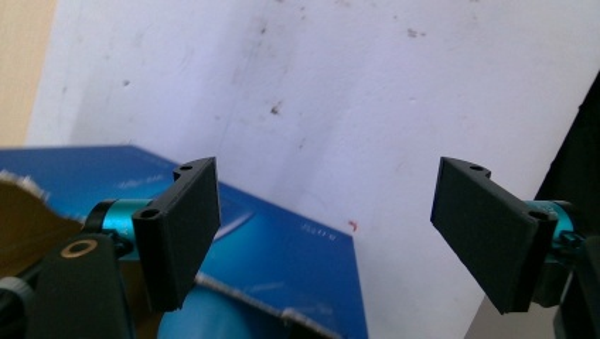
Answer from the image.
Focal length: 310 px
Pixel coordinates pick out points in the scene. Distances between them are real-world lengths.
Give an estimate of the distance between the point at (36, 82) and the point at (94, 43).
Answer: 79 millimeters
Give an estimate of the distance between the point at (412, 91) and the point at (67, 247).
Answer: 283 millimeters
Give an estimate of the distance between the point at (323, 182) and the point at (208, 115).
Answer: 132 millimeters
